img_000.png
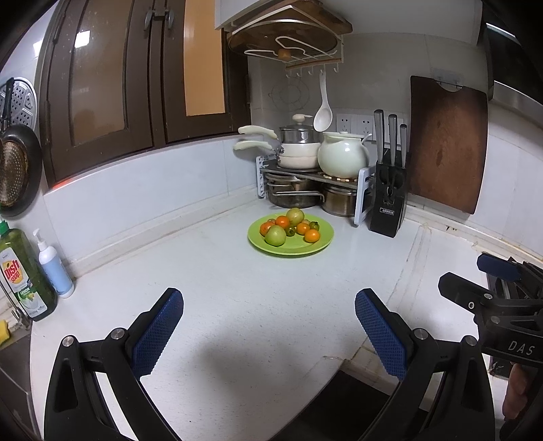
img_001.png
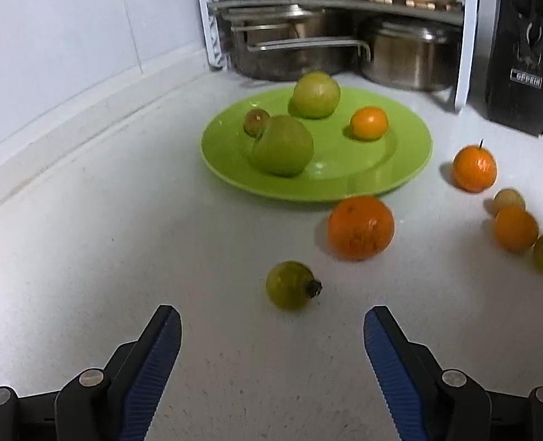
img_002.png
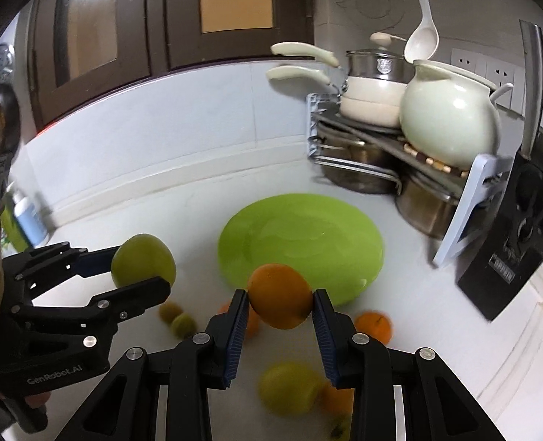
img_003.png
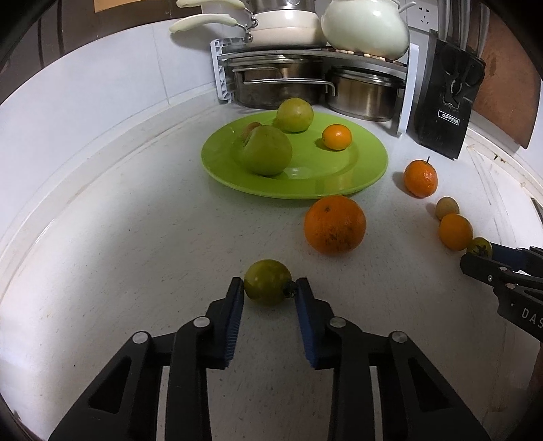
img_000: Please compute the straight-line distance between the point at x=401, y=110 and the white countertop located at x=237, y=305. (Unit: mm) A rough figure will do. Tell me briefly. Around 712 mm, point to point.
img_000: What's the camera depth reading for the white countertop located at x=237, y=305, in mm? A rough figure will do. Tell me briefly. Somewhere near 346 mm.
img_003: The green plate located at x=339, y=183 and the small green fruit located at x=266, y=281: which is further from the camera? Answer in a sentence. The green plate, it's more distant.
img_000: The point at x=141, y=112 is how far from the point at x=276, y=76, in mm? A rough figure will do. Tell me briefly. About 495 mm apart.
